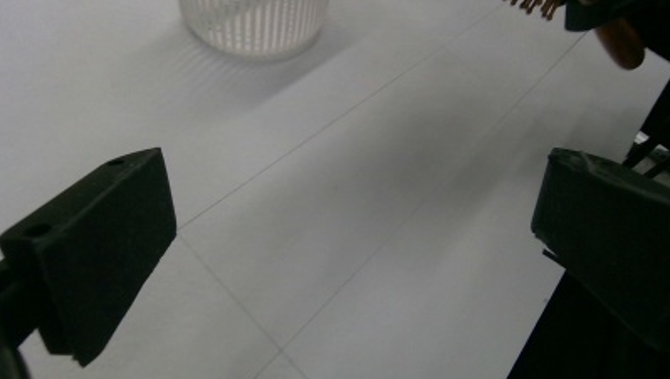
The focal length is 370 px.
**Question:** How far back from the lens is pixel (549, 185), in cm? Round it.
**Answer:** Pixel (549, 185) sits about 8 cm away.

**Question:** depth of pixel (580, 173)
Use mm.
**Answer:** 74 mm from the camera.

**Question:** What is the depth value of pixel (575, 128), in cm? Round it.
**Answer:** Maybe 36 cm.

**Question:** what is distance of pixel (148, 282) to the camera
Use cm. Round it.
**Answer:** Approximately 20 cm.

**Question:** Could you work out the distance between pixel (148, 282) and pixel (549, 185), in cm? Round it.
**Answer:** roughly 20 cm

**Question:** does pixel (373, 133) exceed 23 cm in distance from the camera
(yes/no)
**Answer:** Yes.

